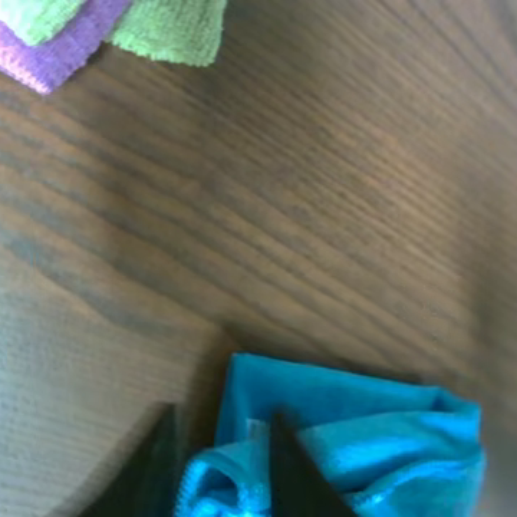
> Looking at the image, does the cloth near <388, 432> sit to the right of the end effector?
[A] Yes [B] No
[A] Yes
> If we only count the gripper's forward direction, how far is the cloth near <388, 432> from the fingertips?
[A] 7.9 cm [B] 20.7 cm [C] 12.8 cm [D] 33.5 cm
[A] 7.9 cm
